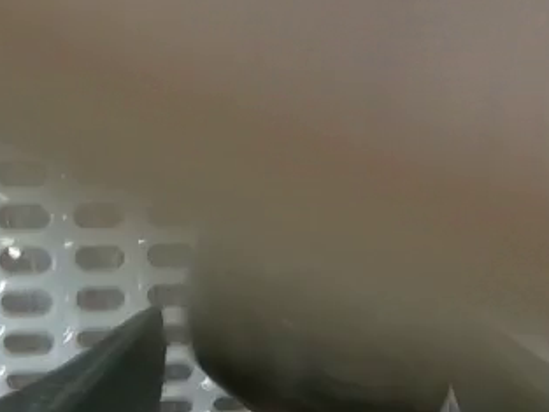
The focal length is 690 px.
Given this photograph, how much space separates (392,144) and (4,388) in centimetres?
10.4

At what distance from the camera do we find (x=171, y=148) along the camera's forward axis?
153 millimetres

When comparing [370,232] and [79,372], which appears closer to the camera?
[79,372]

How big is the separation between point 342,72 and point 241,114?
0.98 inches

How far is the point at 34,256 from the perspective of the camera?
6.03 inches

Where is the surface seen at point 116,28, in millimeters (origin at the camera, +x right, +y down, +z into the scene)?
(-33, -37, 147)

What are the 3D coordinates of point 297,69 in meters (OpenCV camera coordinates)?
(0.005, -0.030, 0.154)

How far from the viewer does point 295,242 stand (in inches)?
6.00

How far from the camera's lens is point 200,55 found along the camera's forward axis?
15.1 centimetres

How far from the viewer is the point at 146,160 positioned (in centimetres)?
15.3

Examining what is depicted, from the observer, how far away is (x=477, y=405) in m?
0.11

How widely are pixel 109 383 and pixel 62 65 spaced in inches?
2.87

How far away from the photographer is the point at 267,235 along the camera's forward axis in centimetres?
15.4

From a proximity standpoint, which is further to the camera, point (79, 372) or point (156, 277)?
point (156, 277)

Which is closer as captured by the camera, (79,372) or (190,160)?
(79,372)

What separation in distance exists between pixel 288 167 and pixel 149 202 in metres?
0.03

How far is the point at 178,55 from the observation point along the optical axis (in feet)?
0.49

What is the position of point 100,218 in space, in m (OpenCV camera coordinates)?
(-0.038, 0.003, 0.154)

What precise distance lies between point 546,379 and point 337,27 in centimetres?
9.0

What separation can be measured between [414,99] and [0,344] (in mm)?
108

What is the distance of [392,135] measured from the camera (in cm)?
15.6
